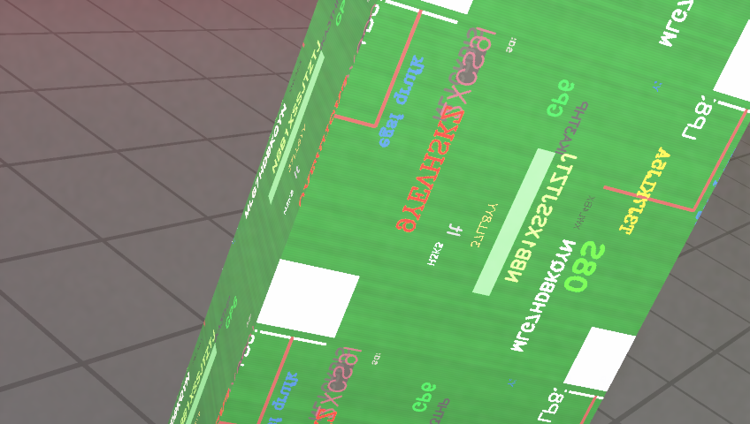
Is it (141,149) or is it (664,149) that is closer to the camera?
(664,149)

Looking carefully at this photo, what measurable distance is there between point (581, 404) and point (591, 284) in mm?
34

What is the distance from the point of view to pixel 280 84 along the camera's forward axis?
62.0 cm

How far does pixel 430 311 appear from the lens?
0.861 ft

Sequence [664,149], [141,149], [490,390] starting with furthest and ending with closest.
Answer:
[141,149]
[490,390]
[664,149]

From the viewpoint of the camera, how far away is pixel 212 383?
0.911ft

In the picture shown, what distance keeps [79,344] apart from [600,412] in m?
0.189

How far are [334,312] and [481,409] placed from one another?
1.85 inches

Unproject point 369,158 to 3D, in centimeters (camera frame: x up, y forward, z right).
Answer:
(1.1, 24.1, -0.1)

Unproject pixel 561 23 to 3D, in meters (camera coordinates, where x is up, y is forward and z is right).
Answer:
(0.037, 0.236, 0.037)

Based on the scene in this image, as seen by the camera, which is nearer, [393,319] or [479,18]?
[479,18]

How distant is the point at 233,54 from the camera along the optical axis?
636mm

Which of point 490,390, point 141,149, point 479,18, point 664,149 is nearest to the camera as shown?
point 479,18

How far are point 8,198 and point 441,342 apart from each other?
0.680 ft

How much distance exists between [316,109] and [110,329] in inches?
5.81

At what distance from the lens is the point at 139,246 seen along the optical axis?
1.366 feet

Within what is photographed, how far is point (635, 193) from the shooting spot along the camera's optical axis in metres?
0.259

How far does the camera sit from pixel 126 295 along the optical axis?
1.265 feet

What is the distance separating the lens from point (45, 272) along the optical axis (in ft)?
1.248

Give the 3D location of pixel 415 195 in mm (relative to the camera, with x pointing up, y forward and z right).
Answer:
(3, 248, 8)

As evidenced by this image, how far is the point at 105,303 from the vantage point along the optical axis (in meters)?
0.377

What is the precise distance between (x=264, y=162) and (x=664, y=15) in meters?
0.097
